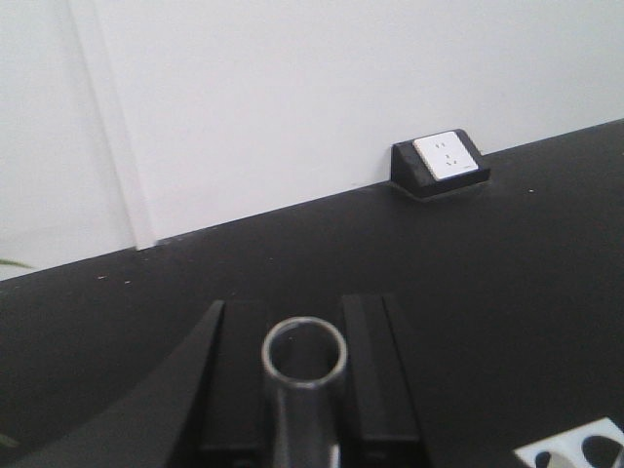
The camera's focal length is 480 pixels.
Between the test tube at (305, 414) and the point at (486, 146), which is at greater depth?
The point at (486, 146)
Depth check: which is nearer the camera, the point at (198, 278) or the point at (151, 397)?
The point at (151, 397)
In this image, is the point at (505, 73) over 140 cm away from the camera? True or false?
False
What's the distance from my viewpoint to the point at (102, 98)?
60.4 cm
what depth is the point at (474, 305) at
56.2 cm
